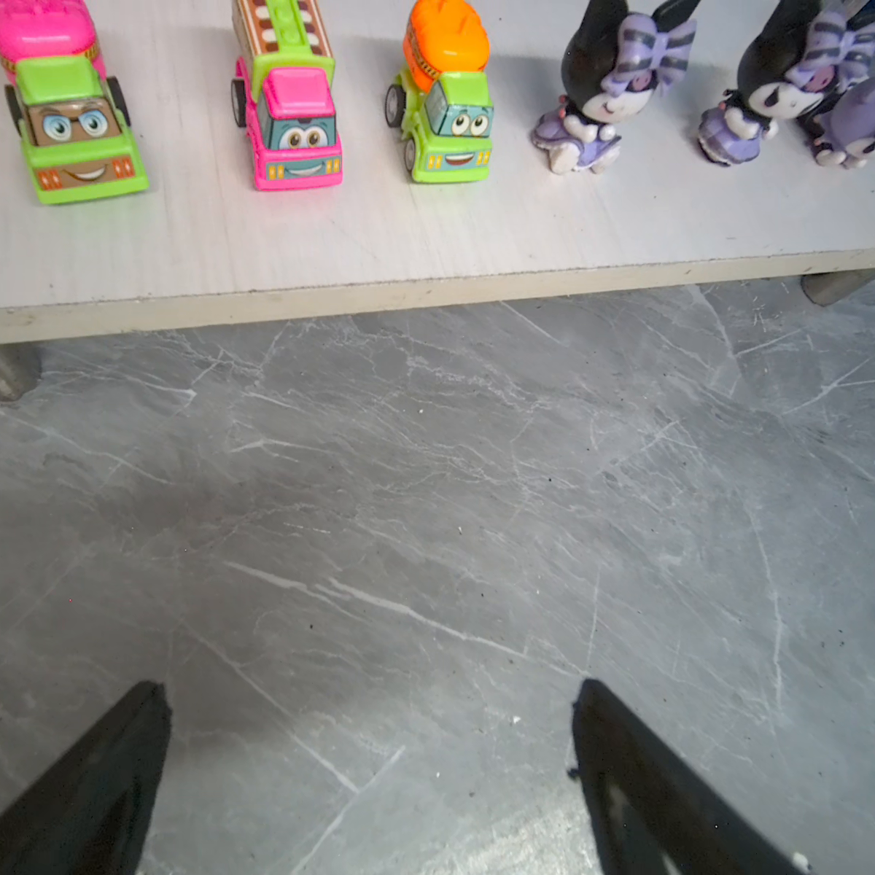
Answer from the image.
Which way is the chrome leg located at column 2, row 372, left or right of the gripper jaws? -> left
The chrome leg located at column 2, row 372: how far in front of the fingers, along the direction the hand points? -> 10.1 cm
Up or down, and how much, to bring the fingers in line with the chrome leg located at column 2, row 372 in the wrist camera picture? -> up by 2.7 cm
